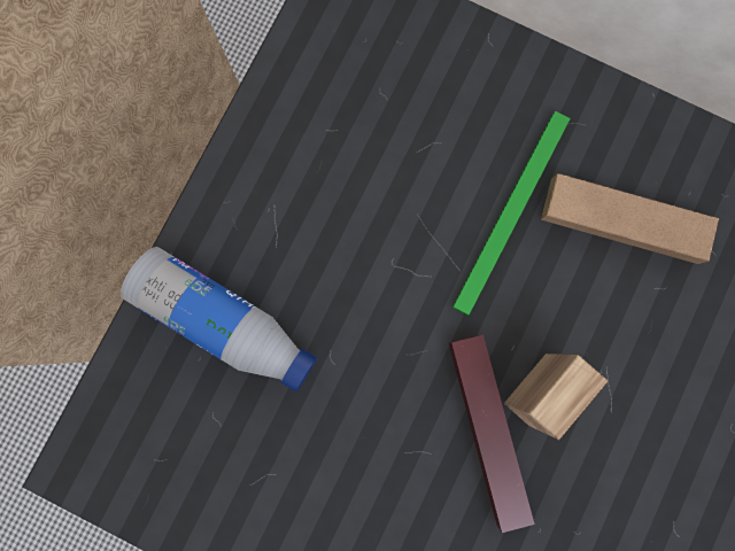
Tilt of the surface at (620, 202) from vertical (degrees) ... 90
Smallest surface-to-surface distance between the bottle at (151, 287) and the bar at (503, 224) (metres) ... 0.113
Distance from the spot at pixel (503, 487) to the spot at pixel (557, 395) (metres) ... 0.095
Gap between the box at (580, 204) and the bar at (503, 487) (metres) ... 0.106
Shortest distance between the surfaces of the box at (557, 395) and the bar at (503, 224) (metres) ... 0.066
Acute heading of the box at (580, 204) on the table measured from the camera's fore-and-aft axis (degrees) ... 76
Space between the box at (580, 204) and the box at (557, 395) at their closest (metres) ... 0.103
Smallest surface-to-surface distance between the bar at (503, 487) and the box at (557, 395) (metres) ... 0.005
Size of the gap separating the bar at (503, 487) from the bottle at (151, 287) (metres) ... 0.102
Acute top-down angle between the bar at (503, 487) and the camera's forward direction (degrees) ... 16
